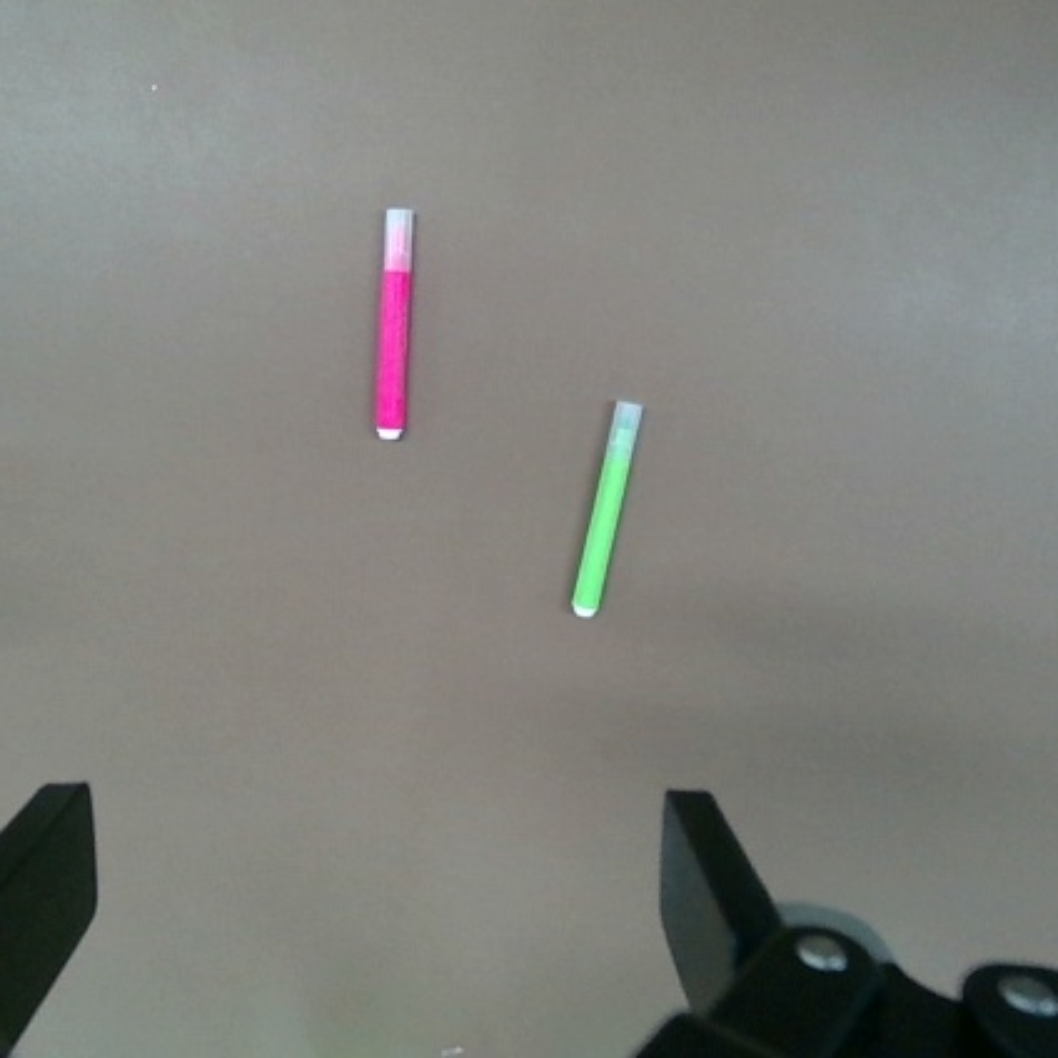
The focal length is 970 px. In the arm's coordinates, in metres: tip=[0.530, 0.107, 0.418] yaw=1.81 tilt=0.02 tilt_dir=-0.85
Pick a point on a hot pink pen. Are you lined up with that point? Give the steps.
Hot pink pen: pixel (400, 220)
Spot straight below the gripper: (442, 473)
Error right in the picture ~ -0.021 m
Error up in the picture ~ 0.147 m
Picture right, in the arm's axes = (cos(yaw), sin(yaw)) = (cos(1.81), sin(1.81)) = (-0.237, 0.972)
Picture up, in the arm's axes = (-sin(yaw), cos(yaw)) = (-0.972, -0.237)
Move = error right * picture right + error up * picture up = -0.021 * (-0.237, 0.972) + 0.147 * (-0.972, -0.237) = (-0.138, -0.055) m
Goal = tip + move = (0.530, 0.107) + (-0.138, -0.055) = (0.392, 0.052) m
Distance to move = sqrt((-0.138)**2 + (-0.055)**2) = 0.149 m
Lined up (within 0.02 m)? 0.149 >= 0.02, so no
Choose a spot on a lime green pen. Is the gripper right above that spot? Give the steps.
Lime green pen: pixel (627, 415)
Spot straight below the gripper: (442, 473)
Error right in the picture ~ 0.110 m
Error up in the picture ~ 0.034 m
Picture right, in the arm's axes = (cos(yaw), sin(yaw)) = (cos(1.81), sin(1.81)) = (-0.237, 0.972)
Picture up, in the arm's axes = (-sin(yaw), cos(yaw)) = (-0.972, -0.237)
Move = error right * picture right + error up * picture up = 0.110 * (-0.237, 0.972) + 0.034 * (-0.972, -0.237) = (-0.059, 0.099) m
Goal = tip + move = (0.530, 0.107) + (-0.059, 0.099) = (0.471, 0.206) m
Distance to move = sqrt((-0.059)**2 + 0.099**2) = 0.115 m
Lined up (within 0.02 m)? 0.115 >= 0.02, so no
